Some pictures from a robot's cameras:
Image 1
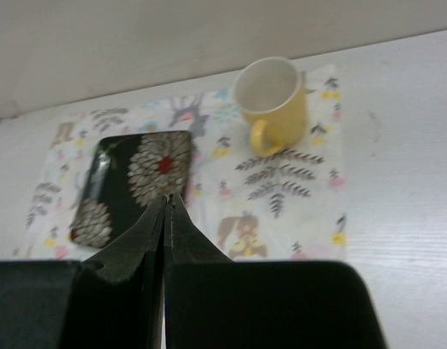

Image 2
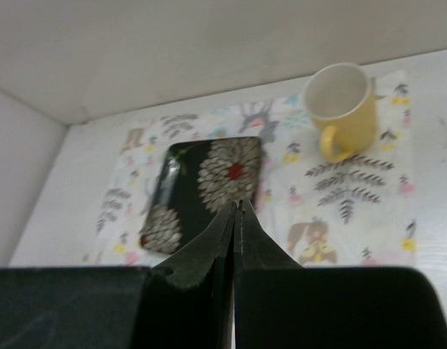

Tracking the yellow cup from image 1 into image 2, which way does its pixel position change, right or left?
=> right
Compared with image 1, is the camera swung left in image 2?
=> yes
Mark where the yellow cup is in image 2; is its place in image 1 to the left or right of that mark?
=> left
